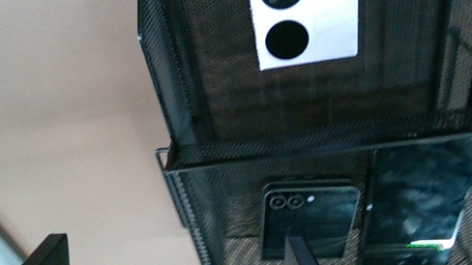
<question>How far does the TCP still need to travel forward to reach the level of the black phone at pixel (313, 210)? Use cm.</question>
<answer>Something like 12.1 centimetres.</answer>
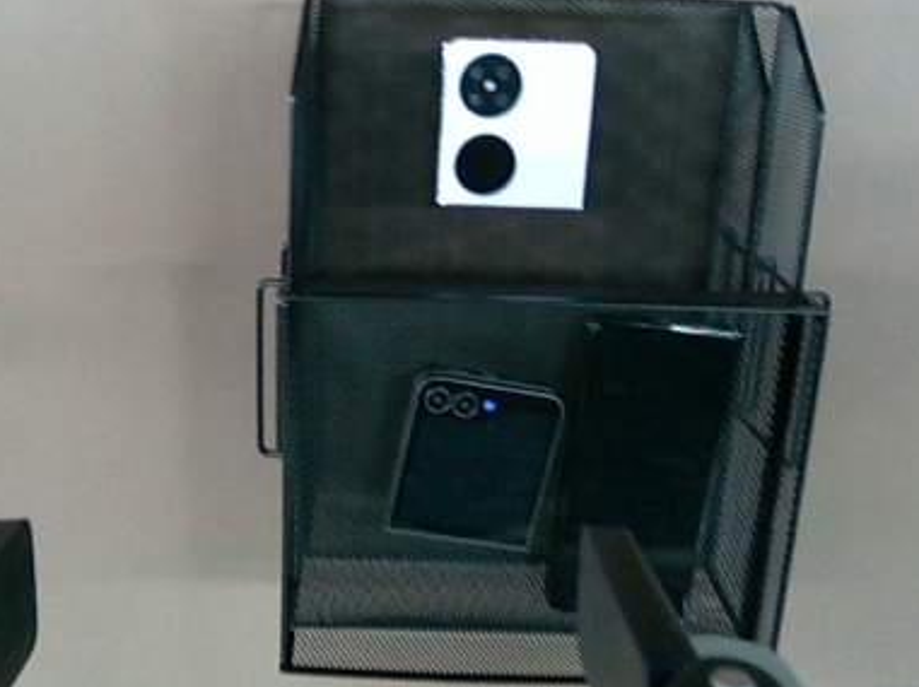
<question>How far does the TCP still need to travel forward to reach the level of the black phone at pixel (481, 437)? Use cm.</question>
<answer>Something like 27.1 centimetres.</answer>
